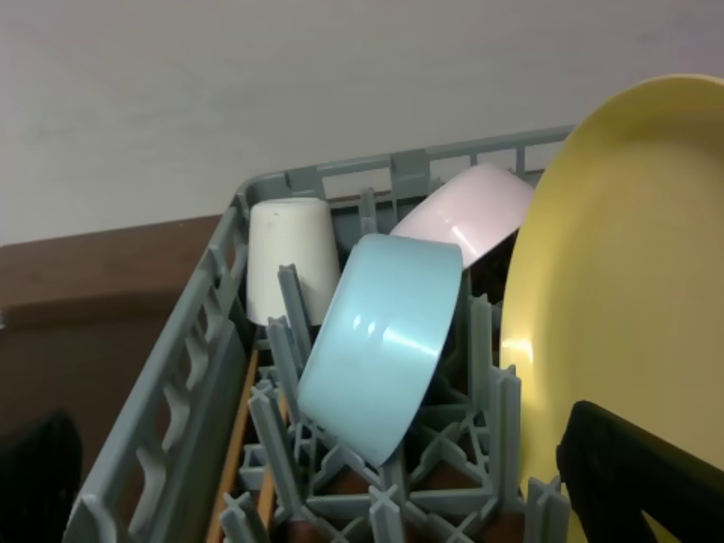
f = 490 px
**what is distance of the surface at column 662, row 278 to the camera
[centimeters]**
20.0 cm, roughly.

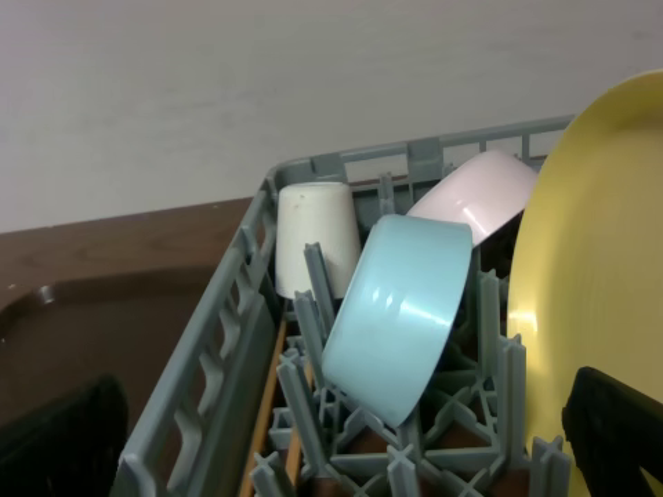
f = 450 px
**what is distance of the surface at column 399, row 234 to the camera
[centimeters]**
22.5 cm, roughly.

